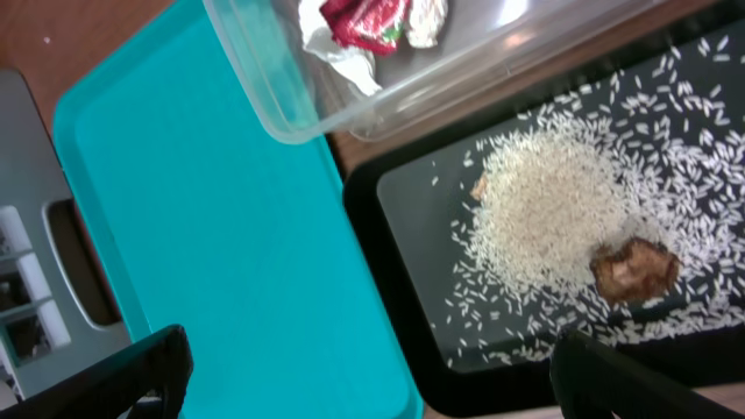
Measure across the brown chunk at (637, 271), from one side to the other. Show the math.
Physical size ≈ 3.7 cm
Edge pixels: (627, 239), (646, 300)
Apparent size = √((646 - 627)² + (300 - 239)²) = 64 px
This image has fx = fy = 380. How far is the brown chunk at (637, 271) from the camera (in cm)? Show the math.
Depth = focal length · physical size / apparent size = 380 · 3.7 / 64 = 22.0 cm
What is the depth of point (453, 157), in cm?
26.9
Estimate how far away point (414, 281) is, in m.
0.293
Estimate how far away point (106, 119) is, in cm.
39.2
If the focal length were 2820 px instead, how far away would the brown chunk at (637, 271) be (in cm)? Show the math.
Depth = focal length · physical size / apparent size = 2820 · 3.7 / 64 = 163.0 cm
